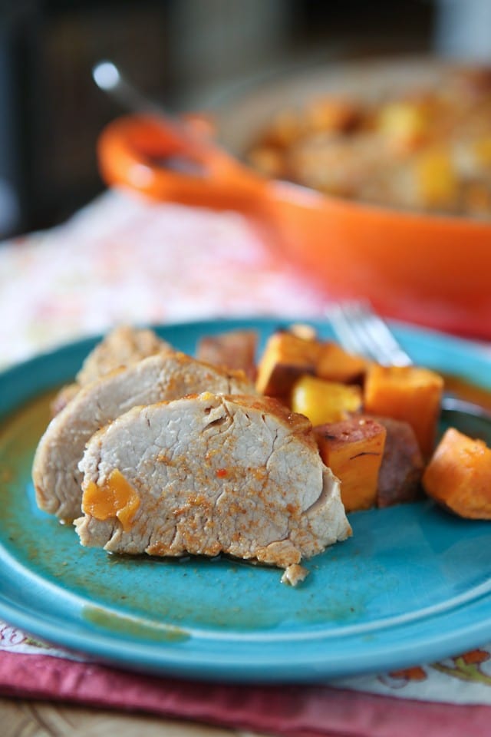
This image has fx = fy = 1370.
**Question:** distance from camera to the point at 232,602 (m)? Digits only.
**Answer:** 0.372

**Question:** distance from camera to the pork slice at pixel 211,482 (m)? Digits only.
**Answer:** 0.390

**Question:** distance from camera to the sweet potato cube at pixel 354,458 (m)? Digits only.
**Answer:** 0.407

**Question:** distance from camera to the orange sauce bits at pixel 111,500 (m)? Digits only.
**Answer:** 0.390

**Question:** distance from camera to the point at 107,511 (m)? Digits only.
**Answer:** 0.390

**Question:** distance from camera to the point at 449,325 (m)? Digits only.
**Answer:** 0.581

